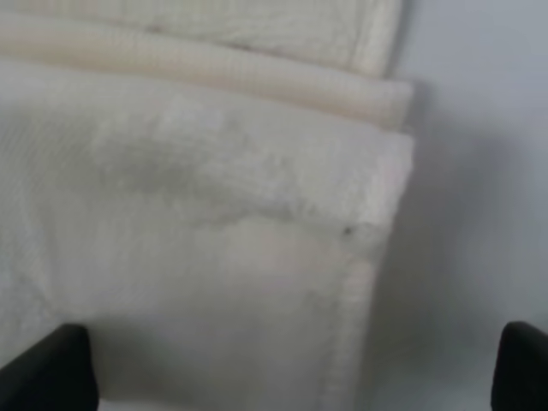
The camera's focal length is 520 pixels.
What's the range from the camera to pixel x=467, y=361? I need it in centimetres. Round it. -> 13cm.
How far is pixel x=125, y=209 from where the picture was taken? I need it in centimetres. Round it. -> 11cm.
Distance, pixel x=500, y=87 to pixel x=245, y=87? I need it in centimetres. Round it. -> 5cm.
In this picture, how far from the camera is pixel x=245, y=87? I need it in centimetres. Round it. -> 11cm.
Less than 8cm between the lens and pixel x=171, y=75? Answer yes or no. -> No.
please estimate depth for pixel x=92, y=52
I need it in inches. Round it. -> 4in.
